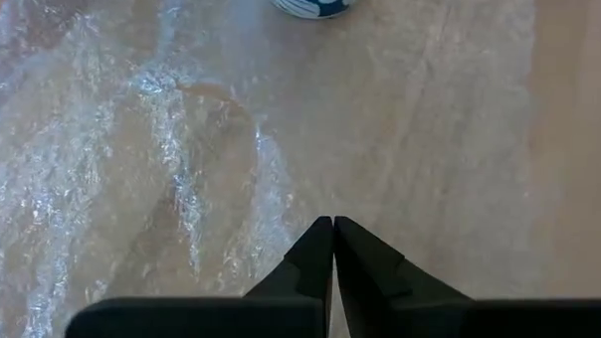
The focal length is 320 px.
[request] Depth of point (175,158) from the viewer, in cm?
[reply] 15.8 cm.
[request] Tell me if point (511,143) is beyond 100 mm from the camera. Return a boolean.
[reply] True
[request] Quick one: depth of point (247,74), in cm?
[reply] 17.6 cm.
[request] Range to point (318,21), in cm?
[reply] 19.2 cm.
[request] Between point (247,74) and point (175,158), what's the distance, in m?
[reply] 0.059 m.
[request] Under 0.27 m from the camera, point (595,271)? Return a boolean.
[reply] True
